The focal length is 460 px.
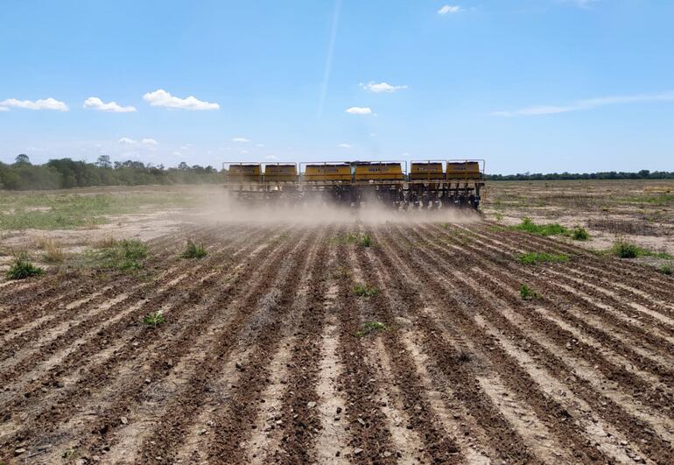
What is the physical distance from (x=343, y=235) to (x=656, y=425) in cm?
1355

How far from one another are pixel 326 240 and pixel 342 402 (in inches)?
452

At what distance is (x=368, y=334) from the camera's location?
6.48 m

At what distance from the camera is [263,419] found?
420cm

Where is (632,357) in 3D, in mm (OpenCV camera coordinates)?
(3629, 1538, 5629)

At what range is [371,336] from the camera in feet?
21.0

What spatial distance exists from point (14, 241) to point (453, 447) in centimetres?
1704

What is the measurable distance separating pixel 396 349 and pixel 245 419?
2.36 metres

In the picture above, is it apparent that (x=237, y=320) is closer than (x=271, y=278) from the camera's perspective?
Yes

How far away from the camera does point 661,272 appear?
10695 mm

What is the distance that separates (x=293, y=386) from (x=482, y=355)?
7.92 ft

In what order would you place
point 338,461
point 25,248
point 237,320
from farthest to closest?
point 25,248 > point 237,320 > point 338,461

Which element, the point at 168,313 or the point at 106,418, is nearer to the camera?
the point at 106,418

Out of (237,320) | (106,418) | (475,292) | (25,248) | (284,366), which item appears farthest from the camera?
(25,248)

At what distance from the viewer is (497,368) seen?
5348mm

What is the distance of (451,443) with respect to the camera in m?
3.82

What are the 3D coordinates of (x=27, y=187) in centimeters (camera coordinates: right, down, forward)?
(-3739, -539, 5538)

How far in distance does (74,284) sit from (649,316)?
418 inches

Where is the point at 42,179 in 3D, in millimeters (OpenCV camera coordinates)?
(-36959, -6590, 57500)

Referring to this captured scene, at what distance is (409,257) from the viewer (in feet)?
41.2

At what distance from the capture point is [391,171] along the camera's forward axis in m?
27.2

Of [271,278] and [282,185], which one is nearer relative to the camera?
[271,278]

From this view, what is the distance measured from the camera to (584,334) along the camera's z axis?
6.43m
